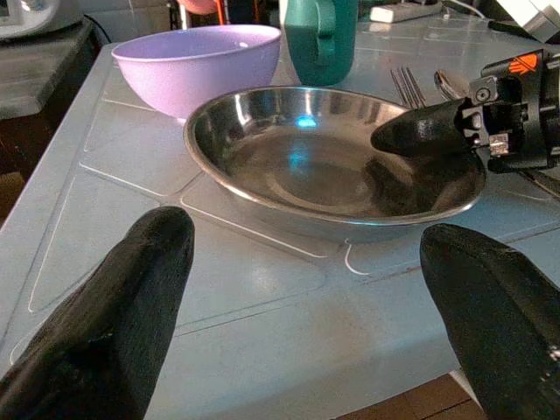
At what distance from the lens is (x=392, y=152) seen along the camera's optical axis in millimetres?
234

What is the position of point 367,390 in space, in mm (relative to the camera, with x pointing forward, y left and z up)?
(137, -33, -71)

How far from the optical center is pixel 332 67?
0.358m

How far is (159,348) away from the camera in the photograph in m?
0.077

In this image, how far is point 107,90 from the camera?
425 mm

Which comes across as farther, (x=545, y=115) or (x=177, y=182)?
(x=177, y=182)

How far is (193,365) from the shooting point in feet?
0.415

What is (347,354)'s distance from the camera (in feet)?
0.417

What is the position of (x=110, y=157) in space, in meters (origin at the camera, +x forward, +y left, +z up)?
(0.274, 0.133, 0.039)

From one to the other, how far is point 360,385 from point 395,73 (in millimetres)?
370

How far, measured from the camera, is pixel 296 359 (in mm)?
127

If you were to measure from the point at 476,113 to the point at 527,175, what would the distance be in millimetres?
73

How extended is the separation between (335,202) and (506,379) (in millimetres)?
151

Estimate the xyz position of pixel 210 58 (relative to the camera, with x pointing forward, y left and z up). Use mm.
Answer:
(253, 51, 107)

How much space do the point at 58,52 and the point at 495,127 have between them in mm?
697

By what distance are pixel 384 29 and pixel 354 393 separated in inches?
26.41

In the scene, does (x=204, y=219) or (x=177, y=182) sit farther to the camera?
(x=177, y=182)

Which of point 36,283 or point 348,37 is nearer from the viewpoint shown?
point 36,283

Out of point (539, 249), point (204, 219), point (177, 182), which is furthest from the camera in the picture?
point (177, 182)

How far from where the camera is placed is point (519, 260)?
0.237 ft

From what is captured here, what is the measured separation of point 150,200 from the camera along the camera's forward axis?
0.719ft

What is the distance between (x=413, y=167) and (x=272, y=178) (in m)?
0.090

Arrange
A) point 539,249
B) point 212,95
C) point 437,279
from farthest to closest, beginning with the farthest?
point 212,95 → point 539,249 → point 437,279
